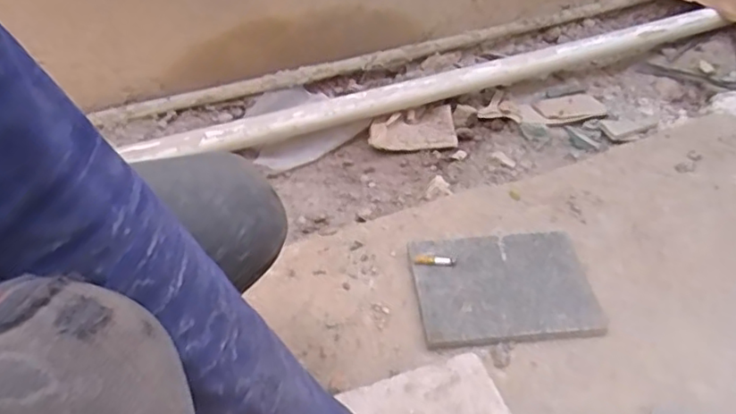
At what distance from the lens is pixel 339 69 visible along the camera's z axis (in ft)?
4.005

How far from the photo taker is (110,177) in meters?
0.260

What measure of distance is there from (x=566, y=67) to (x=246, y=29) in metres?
0.637

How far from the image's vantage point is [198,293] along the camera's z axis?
28.9cm

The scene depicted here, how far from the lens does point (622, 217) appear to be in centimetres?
85.6

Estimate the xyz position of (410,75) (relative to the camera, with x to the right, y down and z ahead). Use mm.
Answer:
(84, -258, 1233)

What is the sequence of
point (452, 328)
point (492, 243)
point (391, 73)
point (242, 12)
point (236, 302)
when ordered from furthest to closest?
point (391, 73)
point (242, 12)
point (492, 243)
point (452, 328)
point (236, 302)

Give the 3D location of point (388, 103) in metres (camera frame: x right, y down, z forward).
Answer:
(0.037, -0.190, 1.147)

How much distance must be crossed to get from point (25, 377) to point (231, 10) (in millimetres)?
980

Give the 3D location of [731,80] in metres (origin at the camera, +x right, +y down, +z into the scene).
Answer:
(0.737, -0.257, 1.267)

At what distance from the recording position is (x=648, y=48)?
1.322 meters

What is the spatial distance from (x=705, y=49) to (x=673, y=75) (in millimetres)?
76

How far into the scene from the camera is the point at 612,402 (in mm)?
656

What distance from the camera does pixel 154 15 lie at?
0.982 meters

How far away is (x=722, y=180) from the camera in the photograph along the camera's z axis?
36.77 inches

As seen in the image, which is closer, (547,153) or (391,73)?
(547,153)

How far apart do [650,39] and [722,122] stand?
323 mm

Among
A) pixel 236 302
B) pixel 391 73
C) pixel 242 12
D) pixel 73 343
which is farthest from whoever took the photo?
pixel 391 73

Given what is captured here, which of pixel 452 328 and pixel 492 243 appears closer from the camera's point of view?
pixel 452 328

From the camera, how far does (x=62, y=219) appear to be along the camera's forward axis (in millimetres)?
246

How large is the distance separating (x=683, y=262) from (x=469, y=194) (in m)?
0.308

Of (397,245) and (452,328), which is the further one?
(397,245)

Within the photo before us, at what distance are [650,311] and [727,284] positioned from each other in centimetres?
12.6
